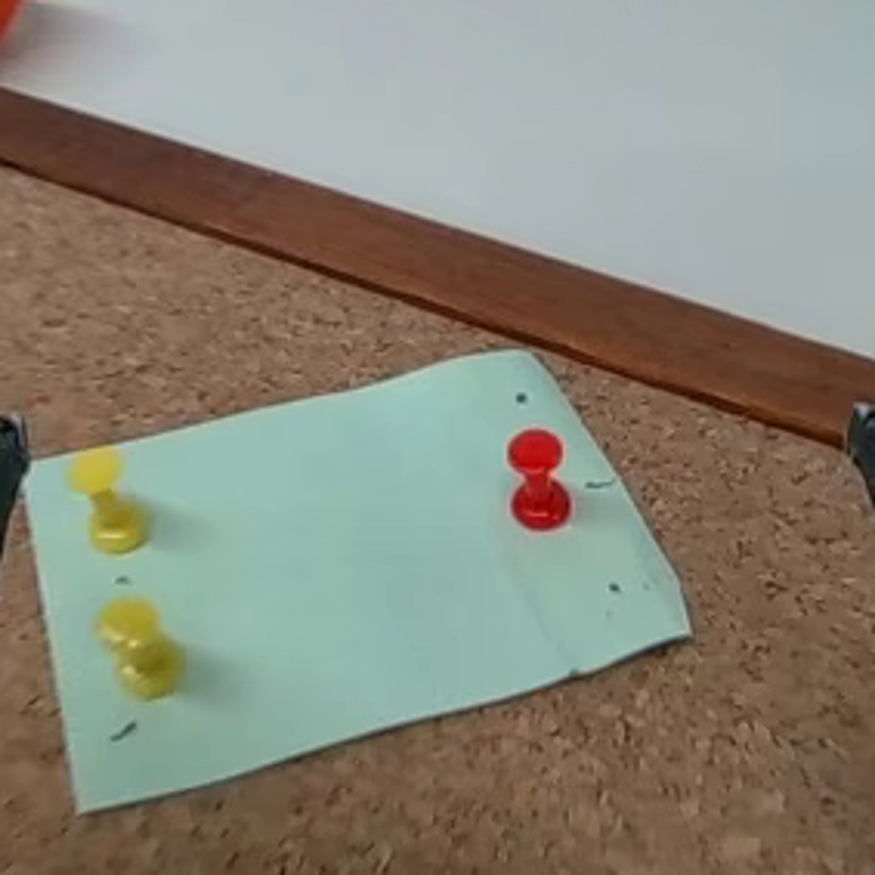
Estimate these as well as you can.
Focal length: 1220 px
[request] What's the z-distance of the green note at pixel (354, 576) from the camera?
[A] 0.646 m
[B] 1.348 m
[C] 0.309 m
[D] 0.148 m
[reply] D
